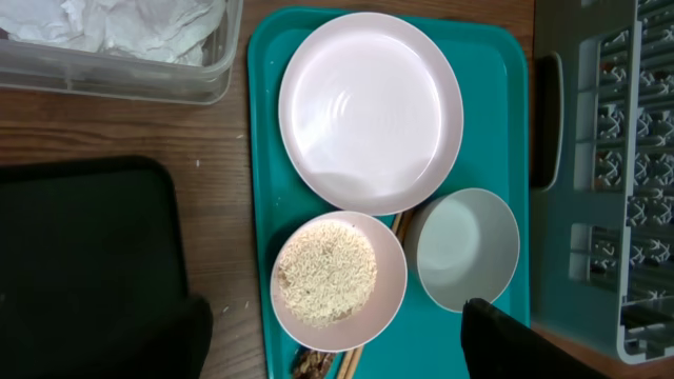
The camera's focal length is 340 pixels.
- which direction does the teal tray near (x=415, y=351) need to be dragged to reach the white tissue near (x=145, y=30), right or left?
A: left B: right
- A
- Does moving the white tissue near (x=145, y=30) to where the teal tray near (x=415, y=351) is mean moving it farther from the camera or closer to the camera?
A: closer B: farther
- B
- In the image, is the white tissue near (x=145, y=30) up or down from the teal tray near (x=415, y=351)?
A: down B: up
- B
